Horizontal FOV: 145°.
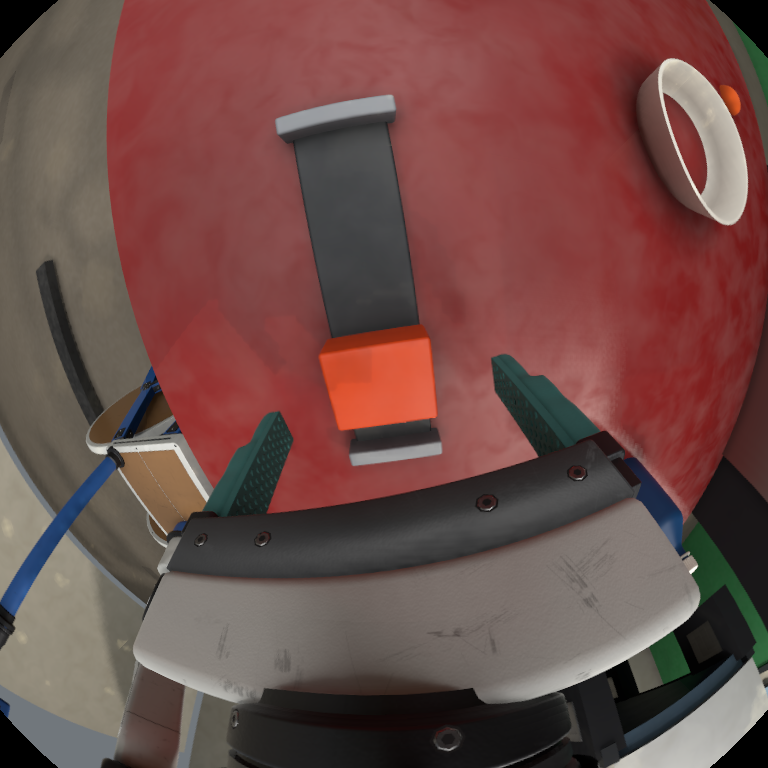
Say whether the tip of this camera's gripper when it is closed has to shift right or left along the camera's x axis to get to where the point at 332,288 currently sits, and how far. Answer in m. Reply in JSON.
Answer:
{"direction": "left", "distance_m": 0.031}

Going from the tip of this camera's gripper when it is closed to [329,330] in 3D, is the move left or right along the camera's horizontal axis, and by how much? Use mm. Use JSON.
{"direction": "left", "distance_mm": 35}

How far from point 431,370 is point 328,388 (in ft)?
0.18

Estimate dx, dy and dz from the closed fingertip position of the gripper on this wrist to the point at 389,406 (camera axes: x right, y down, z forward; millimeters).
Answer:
(2, 3, 13)

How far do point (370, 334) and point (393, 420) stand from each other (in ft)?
0.16

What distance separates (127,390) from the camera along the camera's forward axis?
51.34 inches

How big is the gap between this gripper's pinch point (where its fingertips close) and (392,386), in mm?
11

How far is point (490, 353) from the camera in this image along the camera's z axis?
0.19m

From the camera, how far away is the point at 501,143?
0.13 metres

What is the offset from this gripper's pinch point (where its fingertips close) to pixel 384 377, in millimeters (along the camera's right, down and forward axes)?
(-1, -12, 5)

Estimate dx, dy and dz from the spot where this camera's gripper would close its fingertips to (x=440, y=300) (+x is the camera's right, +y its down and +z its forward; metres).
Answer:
(0.033, -0.059, 0.025)

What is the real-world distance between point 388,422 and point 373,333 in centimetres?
5.1

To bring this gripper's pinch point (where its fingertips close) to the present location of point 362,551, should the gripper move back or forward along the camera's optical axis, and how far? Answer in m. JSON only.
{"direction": "back", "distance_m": 0.100}

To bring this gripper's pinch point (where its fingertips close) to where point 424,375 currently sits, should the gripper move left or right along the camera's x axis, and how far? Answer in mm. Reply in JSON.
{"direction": "right", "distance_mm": 20}

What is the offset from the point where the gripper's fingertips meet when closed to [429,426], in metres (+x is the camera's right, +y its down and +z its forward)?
(0.031, 0.021, 0.060)

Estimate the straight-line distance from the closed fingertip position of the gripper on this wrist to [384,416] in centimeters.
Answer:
1.8

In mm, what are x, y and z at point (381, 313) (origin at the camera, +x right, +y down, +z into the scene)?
(-1, -42, 176)

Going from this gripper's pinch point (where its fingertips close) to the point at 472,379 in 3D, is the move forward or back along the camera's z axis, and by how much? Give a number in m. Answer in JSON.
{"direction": "forward", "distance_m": 0.048}

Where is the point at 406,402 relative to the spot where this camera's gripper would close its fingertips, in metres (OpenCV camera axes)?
(0.011, 0.001, 0.012)

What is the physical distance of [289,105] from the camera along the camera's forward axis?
12.0 cm
